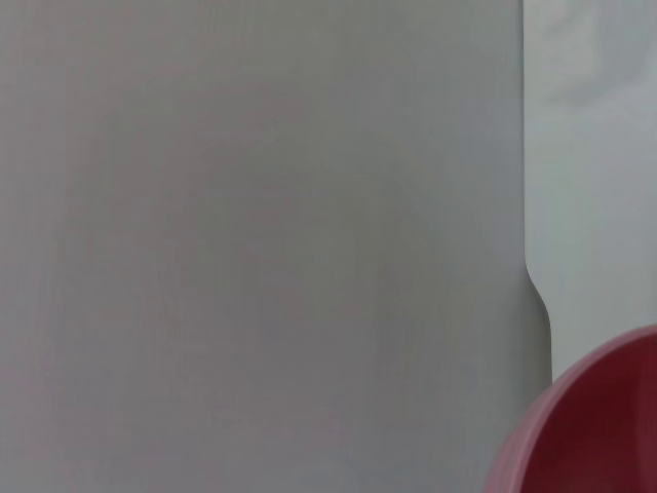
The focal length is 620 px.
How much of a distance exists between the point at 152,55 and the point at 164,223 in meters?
0.114

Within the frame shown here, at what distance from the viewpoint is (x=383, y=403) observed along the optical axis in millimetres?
409

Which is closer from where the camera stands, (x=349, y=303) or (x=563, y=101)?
(x=349, y=303)

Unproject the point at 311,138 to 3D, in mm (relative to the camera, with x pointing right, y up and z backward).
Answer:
(-7, 77, -435)

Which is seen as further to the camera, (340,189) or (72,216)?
(340,189)

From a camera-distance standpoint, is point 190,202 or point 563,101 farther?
point 563,101

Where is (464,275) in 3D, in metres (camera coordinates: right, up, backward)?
(0.106, -0.020, -0.465)

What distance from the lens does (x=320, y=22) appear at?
46.5 cm

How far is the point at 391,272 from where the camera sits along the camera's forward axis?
0.436 metres

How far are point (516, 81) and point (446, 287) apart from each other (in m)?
0.207

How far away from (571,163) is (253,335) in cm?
26.7

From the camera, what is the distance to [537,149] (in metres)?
0.501

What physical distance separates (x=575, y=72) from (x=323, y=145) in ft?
0.677

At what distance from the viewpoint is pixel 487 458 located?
1.426ft

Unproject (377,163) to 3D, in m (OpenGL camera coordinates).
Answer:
(0.040, 0.062, -0.454)

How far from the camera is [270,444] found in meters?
0.370

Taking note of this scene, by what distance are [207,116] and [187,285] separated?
0.115 m

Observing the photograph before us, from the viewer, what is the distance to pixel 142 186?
1.250 ft

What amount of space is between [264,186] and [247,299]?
3.04 inches

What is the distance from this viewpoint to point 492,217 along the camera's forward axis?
19.32 inches

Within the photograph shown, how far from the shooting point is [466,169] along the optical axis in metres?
0.492
